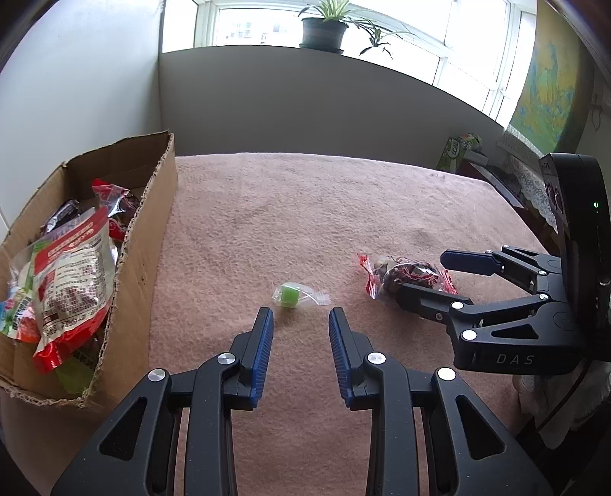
Prompt: Where along the depth axis is pixel column 304, row 120, counting from the camera? Tell me briefly.
Response: Roughly 67.8 cm.

Prompt: Depth of pixel column 406, row 249 from the viewer? Tell me briefly.
Response: Depth: 21.4 cm.

Prompt: Could you tell me how far apart pixel column 263, row 329 and pixel column 380, row 285 really are? Tell me briefly.
Response: Straight line: 9.9 cm.

Prompt: pixel column 351, row 318 vs pixel column 367, row 192, which is further away
Tell me briefly.
Response: Pixel column 367, row 192, by depth.

